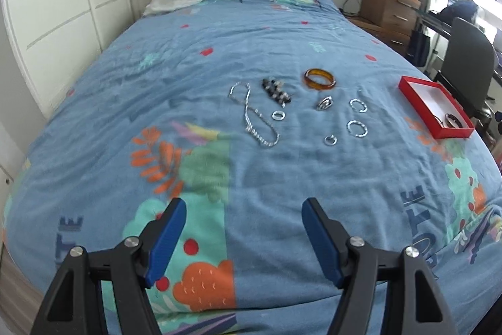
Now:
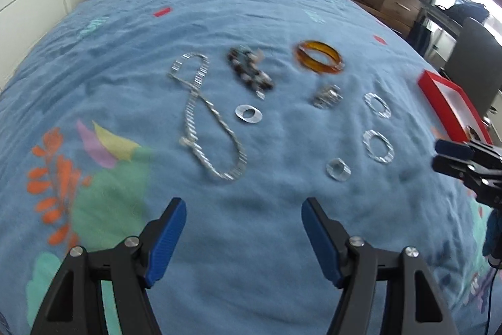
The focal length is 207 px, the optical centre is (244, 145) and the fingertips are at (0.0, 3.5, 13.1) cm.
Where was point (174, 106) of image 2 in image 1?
[237, 112]
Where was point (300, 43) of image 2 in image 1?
[306, 72]
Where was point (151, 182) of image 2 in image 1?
[232, 148]
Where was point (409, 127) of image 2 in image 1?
[382, 117]
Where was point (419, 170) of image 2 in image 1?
[389, 141]
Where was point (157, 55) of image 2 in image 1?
[216, 83]
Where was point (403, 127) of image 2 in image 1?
[376, 117]
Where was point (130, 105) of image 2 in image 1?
[209, 113]
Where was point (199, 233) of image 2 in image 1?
[259, 170]
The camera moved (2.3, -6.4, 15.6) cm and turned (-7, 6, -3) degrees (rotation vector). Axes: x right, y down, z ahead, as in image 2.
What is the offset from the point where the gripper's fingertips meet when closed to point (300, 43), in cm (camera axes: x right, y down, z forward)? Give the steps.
In image 1: (306, 72)
Lens distortion: too large to triangulate
Estimated depth: about 28.1 cm
Right of the camera: about 8.5 cm
Down from the camera: about -15.6 cm
Offset = (right, down, depth) - fingertips = (8.5, -15.6, 28.1) - (0.0, 3.5, 13.1) = (8.5, -19.1, 15.0) cm
Is that point where the fingertips would close? no
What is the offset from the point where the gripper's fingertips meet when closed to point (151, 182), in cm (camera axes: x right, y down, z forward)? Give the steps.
In image 1: (232, 148)
Lens distortion: small
Corrected for the turn = (232, 148) rotated by (7, -6, 3) degrees = (210, 121)
Parallax in y = 121 - 182 = -61 px
Pixels from centre = 121 - 145 = -24 px
Depth = (focal length * move down - pixels from centre * move ahead) / parallax = (207 * (-6.4) - (-24) * 15.6) / (-61) = (-1324.8 - (-374.4)) / (-61) = -950.4 / (-61) = 15.6 cm
Right of the camera: about -7.6 cm
Down from the camera: about 3.0 cm
Offset = (right, down, depth) - fingertips = (-7.6, 3.0, 15.6) - (0.0, 3.5, 13.1) = (-7.6, -0.5, 2.5) cm
Is that point where the fingertips would close? no
